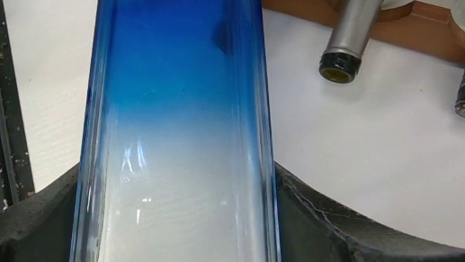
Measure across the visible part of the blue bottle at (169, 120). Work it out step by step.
Actual size: about 5.7 cm
Edges: (85, 120), (268, 120)
Apparent size = 268 - 85 = 183 px
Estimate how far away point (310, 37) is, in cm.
33.8
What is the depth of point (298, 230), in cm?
9.6
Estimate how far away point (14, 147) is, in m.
0.344
